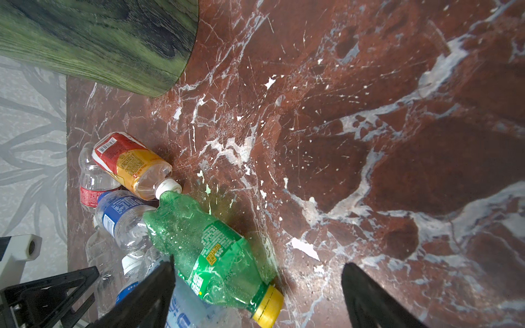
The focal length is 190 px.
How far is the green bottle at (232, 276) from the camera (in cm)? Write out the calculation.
Actual size: about 15.1 cm
Opposite edges: (152, 210), (278, 314)
Apparent size = sqrt((278 - 152)^2 + (314 - 210)^2) = 163 px
Distance = focal length * actual size / apparent size = 190 * 15.1 / 163 = 17.6 cm
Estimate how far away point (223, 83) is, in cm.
23.3
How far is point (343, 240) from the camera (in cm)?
15.3
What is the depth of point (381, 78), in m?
0.14
